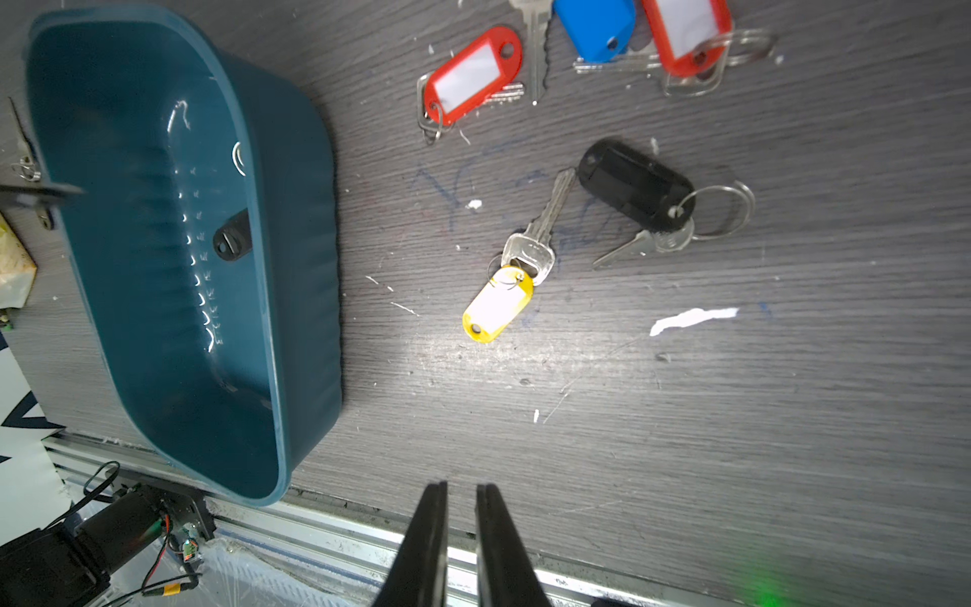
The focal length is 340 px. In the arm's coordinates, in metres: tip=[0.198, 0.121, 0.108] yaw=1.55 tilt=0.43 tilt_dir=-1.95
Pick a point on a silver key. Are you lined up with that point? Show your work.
Silver key: at (527, 249)
Spot straight below the gripper: (548, 349)
Error right in the picture ≈ -0.013 m
Error up in the picture ≈ 0.051 m
Picture right, in the arm's axes = (cos(yaw), sin(yaw)) = (cos(1.55), sin(1.55)) = (0.021, 1.000)
Picture up, in the arm's axes = (-sin(yaw), cos(yaw)) = (-1.000, 0.021)
Move = error right × picture right + error up × picture up = -0.013 × (0.021, 1.000) + 0.051 × (-1.000, 0.021) = (-0.051, -0.012) m
New position = tip + move = (0.198, 0.121) + (-0.051, -0.012) = (0.147, 0.109) m
Length of the move = √((-0.051)² + (-0.012)²) = 0.052 m
Lined up (within 0.02 m)? 0.052 ≥ 0.02, so no
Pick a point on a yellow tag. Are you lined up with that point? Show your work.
Yellow tag: at (503, 296)
Spot straight below the gripper: (548, 349)
Error right in the picture ≈ -0.024 m
Error up in the picture ≈ 0.028 m
Picture right, in the arm's axes = (cos(yaw), sin(yaw)) = (cos(1.55), sin(1.55)) = (0.021, 1.000)
Picture up, in the arm's axes = (-sin(yaw), cos(yaw)) = (-1.000, 0.021)
Move = error right × picture right + error up × picture up = -0.024 × (0.021, 1.000) + 0.028 × (-1.000, 0.021) = (-0.029, -0.023) m
New position = tip + move = (0.198, 0.121) + (-0.029, -0.023) = (0.169, 0.098) m
Length of the move = √((-0.029)² + (-0.023)²) = 0.037 m
Lined up (within 0.02 m)? 0.037 ≥ 0.02, so no
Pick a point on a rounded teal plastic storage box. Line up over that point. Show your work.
Rounded teal plastic storage box: at (220, 336)
Spot straight below the gripper: (548, 349)
Error right in the picture ≈ -0.254 m
Error up in the picture ≈ -0.028 m (measured parallel to the ground, though from here the point appears above the landing spot)
Picture right, in the arm's axes = (cos(yaw), sin(yaw)) = (cos(1.55), sin(1.55)) = (0.021, 1.000)
Picture up, in the arm's axes = (-sin(yaw), cos(yaw)) = (-1.000, 0.021)
Move = error right × picture right + error up × picture up = -0.254 × (0.021, 1.000) + (-0.028) × (-1.000, 0.021) = (0.023, -0.255) m
New position = tip + move = (0.198, 0.121) + (0.023, -0.255) = (0.221, -0.134) m
Length of the move = √(0.023² + (-0.255)²) = 0.256 m
Lined up to begin with (within 0.02 m)? 0.256 ≥ 0.02, so no
